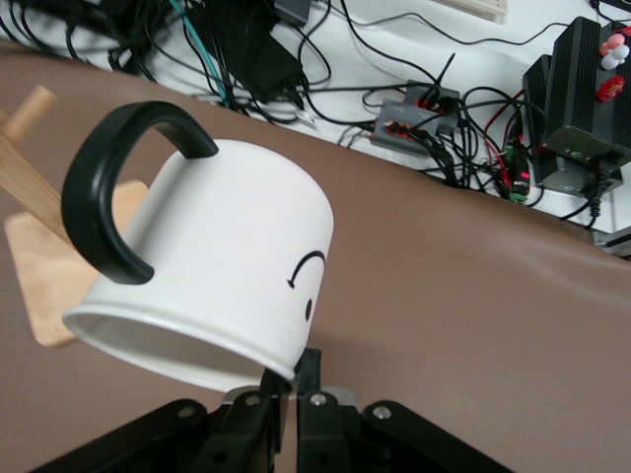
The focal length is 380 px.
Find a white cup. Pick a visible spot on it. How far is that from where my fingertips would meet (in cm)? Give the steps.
Where the fingertips would meet: at (294, 385), depth: about 16.4 cm
White cup: at (200, 300), depth: about 11.4 cm
Ahead = object depth - fingertip depth = 11.4 - 16.4 = -5.0 cm
Right of the fingertips: about -2.5 cm
Down from the fingertips: about -4.4 cm
Straight-line distance = sqrt(ahead^2 + right^2 + down^2) = sqrt((-5.0)^2 + (-2.5)^2 + (-4.4)^2) = 7.1 cm
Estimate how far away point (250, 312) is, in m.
0.121
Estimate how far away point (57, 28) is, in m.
0.560
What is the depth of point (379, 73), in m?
0.656
